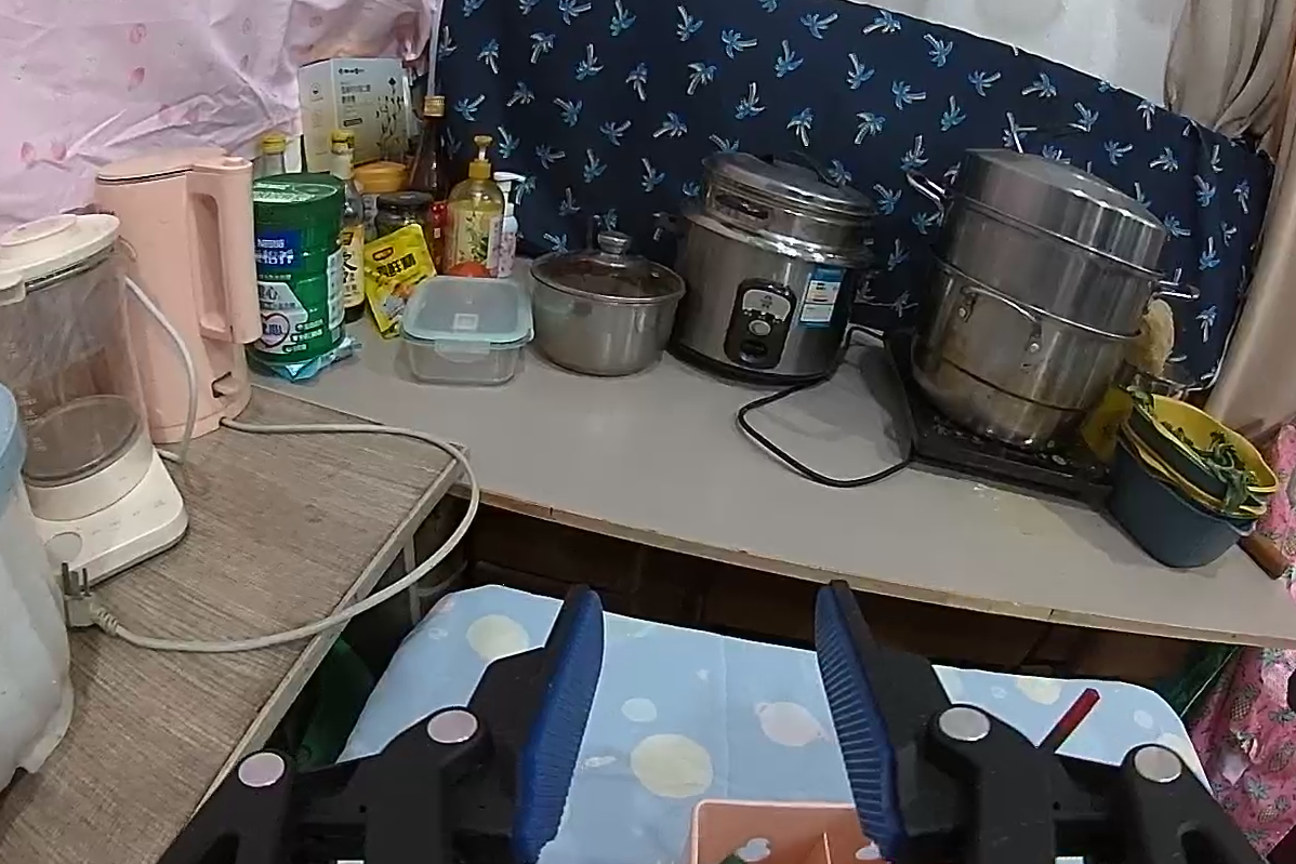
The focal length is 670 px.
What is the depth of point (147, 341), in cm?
38.7
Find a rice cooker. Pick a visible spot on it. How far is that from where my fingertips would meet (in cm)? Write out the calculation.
Where the fingertips would meet: at (705, 598), depth ≈ 13.1 cm
Rice cooker: at (779, 242), depth ≈ 74.9 cm
Ahead = object depth - fingertip depth = 74.9 - 13.1 = 61.8 cm
Right of the fingertips ≈ 8.4 cm
Down from the fingertips ≈ -24.5 cm
Total distance = √(ahead² + right² + down²) = √(61.8² + 8.4² + (-24.5)²) = 67.0 cm
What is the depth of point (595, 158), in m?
1.022
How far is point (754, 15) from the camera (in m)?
0.856
